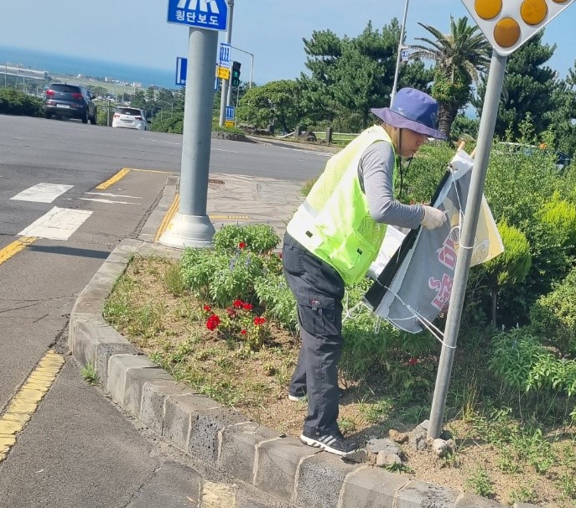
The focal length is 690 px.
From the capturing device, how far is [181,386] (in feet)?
12.8

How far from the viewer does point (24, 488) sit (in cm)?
318

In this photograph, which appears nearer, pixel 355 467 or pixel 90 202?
pixel 355 467

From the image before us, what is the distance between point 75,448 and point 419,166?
4037mm

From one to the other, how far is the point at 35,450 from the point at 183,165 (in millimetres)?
3986

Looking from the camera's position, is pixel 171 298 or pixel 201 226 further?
pixel 201 226

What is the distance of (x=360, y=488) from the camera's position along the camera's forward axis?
10.2 feet

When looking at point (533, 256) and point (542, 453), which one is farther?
point (533, 256)

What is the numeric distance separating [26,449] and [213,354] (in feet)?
4.33

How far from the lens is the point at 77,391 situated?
4200 millimetres

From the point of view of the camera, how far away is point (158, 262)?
6429mm

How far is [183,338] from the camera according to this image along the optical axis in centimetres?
471

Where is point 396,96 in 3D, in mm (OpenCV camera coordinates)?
(544, -785, 3386)

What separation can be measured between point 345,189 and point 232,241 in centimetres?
243

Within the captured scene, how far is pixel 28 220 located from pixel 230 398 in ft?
17.4

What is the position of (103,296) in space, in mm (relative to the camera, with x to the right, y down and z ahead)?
(-1383, 315, 5303)

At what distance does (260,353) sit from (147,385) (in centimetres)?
93

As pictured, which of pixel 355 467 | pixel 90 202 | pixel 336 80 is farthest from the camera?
pixel 336 80

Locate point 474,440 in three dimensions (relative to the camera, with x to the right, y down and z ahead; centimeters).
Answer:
(100, 99, 366)

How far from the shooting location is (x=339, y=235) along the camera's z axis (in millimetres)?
3433

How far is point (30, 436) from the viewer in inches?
143

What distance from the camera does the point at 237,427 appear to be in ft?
11.5

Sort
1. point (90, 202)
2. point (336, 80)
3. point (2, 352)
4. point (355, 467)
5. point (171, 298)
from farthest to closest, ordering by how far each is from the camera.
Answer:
point (336, 80) > point (90, 202) > point (171, 298) > point (2, 352) > point (355, 467)
